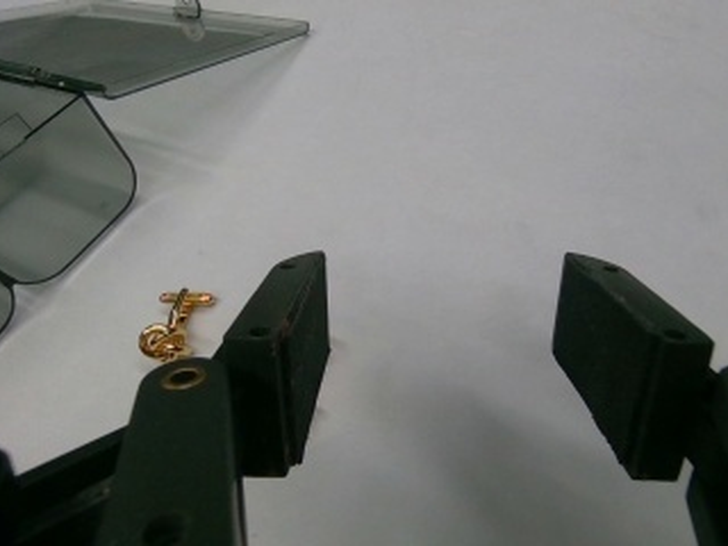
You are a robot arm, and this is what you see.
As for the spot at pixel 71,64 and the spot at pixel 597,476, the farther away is the spot at pixel 71,64.
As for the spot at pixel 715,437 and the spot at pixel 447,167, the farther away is the spot at pixel 447,167.
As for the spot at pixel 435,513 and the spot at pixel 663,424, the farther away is the spot at pixel 435,513.
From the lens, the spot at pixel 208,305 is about 16.5 cm away.
